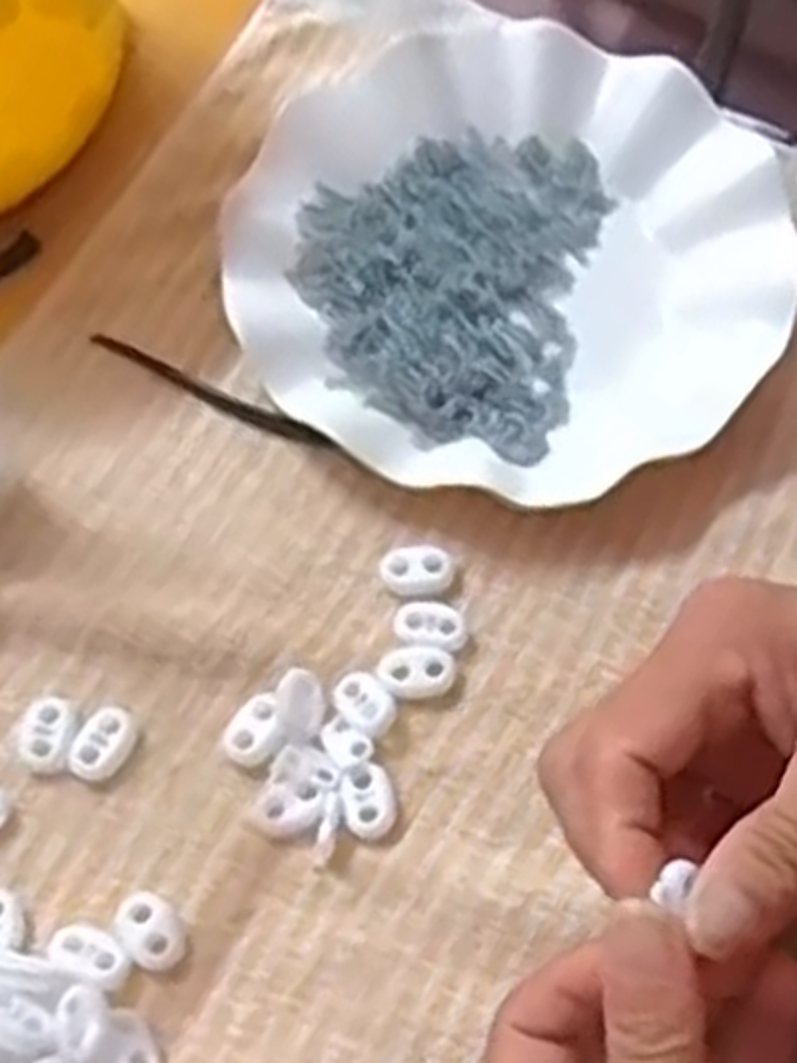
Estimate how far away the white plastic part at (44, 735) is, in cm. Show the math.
Endpoints: (44, 695), (44, 776)
Real span ≈ 2.4 cm
Span in the image = 776 − 695 = 81 px
Focal length ≈ 1460 px
Distance = focal length × real span / span in the image = 1460 × 2.4 / 81 = 43.3 cm
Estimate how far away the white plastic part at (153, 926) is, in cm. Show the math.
Endpoints: (126, 897), (175, 966)
Real span ≈ 2.3 cm
Span in the image = √((175 − 126)² + (966 − 897)²) = 85 px
Distance = focal length × real span / span in the image = 1460 × 2.3 / 85 = 39.5 cm
